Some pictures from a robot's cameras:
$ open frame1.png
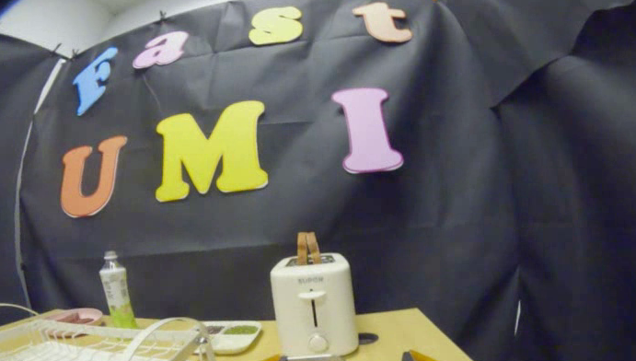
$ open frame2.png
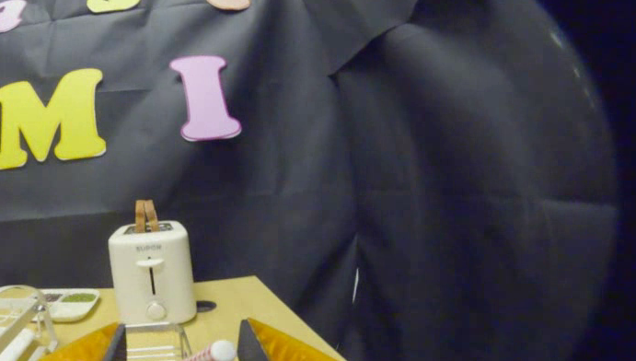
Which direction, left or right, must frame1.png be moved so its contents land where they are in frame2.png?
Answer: left
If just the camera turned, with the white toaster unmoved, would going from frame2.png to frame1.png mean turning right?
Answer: no
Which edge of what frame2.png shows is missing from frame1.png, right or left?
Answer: right
